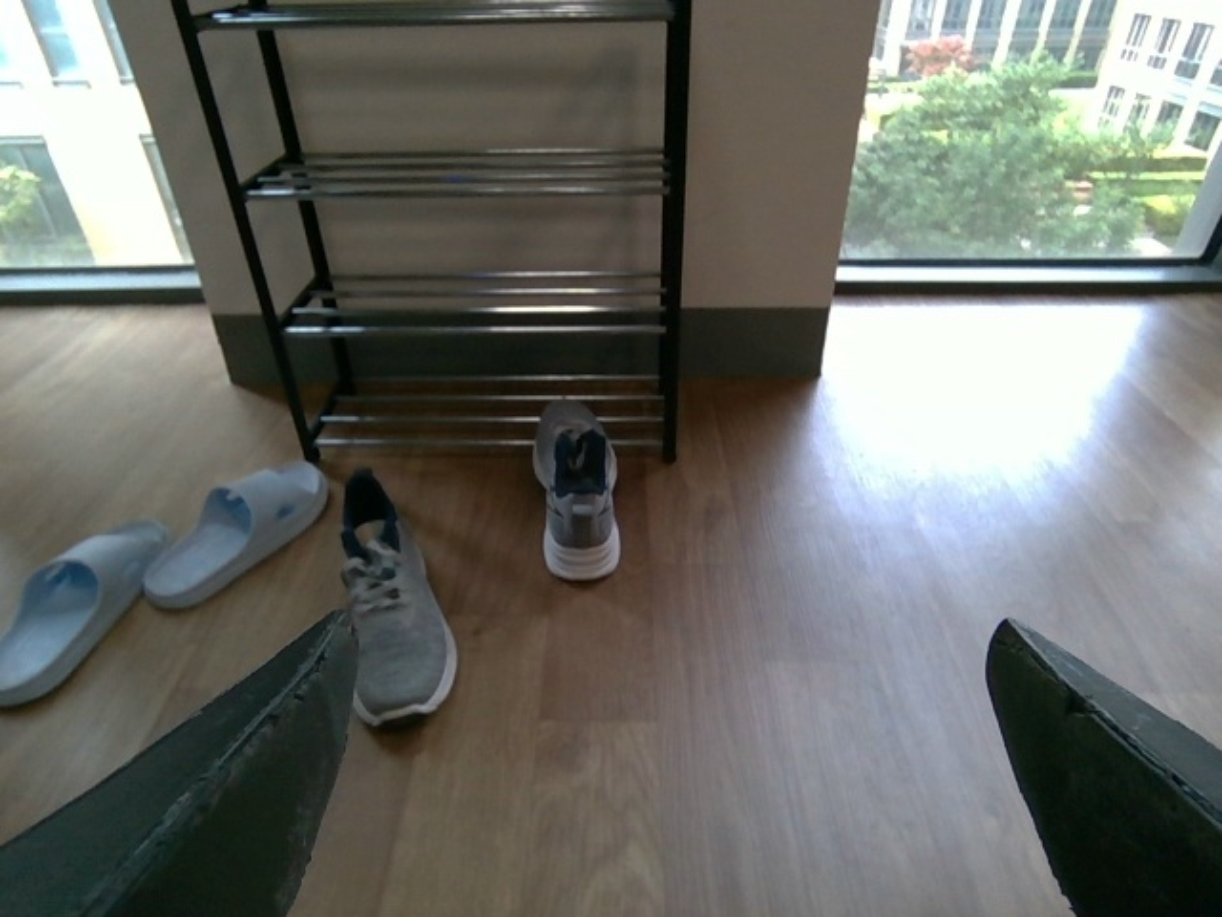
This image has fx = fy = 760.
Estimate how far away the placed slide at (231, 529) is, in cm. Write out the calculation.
Physical size ≈ 23.4 cm
Edges: (145, 589), (318, 470)
Size in the image = √((318 − 145)² + (589 − 470)²) = 210 px
Depth = focal length × physical size ÷ size in the image = 760 × 23.4 ÷ 210 = 84.7 cm
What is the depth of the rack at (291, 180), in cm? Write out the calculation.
Physical size ≈ 55.9 cm
Edges: (237, 230), (682, 230)
Size in the image = 682 − 237 = 445 px
Depth = focal length × physical size ÷ size in the image = 760 × 55.9 ÷ 445 = 95.5 cm
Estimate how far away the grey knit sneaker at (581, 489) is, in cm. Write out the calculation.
Physical size ≈ 7.4 cm
Edges: (546, 491), (611, 488)
Size in the image = √((611 − 546)² + (491 − 488)²) = 65 px
Depth = focal length × physical size ÷ size in the image = 760 × 7.4 ÷ 65 = 86.5 cm
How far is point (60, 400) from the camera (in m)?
1.21
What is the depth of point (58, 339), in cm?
139.7
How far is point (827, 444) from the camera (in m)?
1.09
